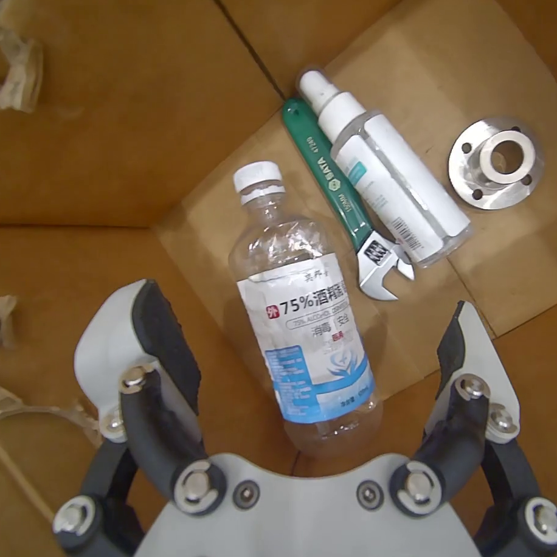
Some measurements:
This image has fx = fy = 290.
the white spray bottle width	0.038m.
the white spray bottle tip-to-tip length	0.144m.
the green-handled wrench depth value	0.198m.
